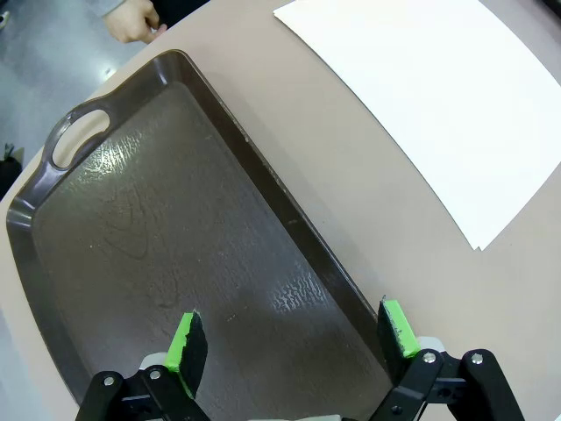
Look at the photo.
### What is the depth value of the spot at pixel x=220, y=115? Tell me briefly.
The distance between the lens and the spot at pixel x=220, y=115 is 25.0 centimeters.

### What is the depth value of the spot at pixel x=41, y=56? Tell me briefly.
The distance between the lens and the spot at pixel x=41, y=56 is 162.6 centimeters.

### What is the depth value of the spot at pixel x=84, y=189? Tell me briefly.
The distance between the lens and the spot at pixel x=84, y=189 is 27.9 centimeters.

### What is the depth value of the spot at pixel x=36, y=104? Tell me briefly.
The distance between the lens and the spot at pixel x=36, y=104 is 152.9 centimeters.

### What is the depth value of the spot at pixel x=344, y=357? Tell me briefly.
The distance between the lens and the spot at pixel x=344, y=357 is 22.0 centimeters.

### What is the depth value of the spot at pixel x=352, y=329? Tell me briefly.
The distance between the lens and the spot at pixel x=352, y=329 is 22.1 centimeters.

